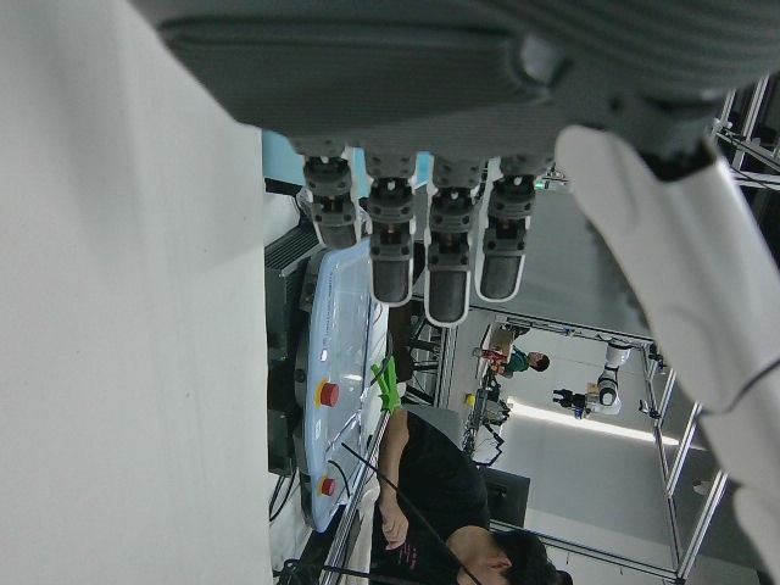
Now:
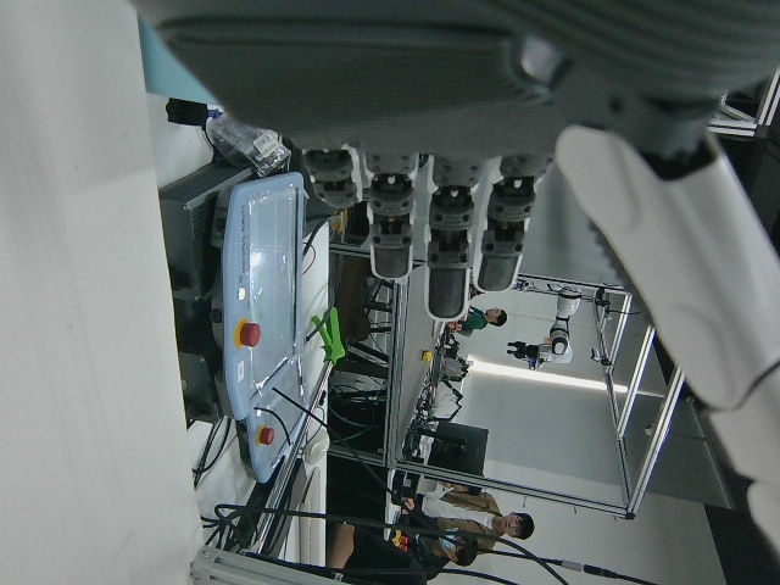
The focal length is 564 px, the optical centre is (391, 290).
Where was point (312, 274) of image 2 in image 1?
[375, 327]
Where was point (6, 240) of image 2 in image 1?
[148, 322]
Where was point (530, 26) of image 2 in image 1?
on the gripper
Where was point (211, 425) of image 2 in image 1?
[278, 477]
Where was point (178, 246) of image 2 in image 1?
[270, 310]
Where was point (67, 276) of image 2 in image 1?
[189, 349]
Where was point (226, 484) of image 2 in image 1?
[287, 533]
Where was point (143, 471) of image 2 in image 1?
[230, 527]
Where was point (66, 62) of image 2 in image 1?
[206, 160]
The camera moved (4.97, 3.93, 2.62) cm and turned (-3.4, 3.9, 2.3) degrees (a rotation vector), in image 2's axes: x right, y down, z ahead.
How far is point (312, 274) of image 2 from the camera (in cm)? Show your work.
In image 1: (375, 327)
Lens distortion: small
Without the rotation = (375, 327) rotated by (3.4, -3.9, -2.3) degrees = (337, 295)
Shift in x = 337 − 312 = 25 px
Pixels from centre = 337 − 391 = -54 px
Depth = (focal length × move right − pixels from centre × move ahead) ÷ shift = (564 × 4.97 − (-54) × 2.62) ÷ 25 = (2803.08 − (-141.48)) ÷ 25 = 2944.56 ÷ 25 = 117.8 cm
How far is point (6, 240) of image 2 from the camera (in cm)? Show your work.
In image 1: (148, 322)
Lens distortion: small
Without the rotation = (148, 322) rotated by (3.4, -3.9, -2.3) degrees = (102, 300)
Shift in x = 102 − 6 = 96 px
Pixels from centre = 102 − 391 = -289 px
Depth = (focal length × move right − pixels from centre × move ahead) ÷ shift = (564 × 4.97 − (-289) × 2.62) ÷ 96 = (2803.08 − (-757.18)) ÷ 96 = 3560.26 ÷ 96 = 37.1 cm
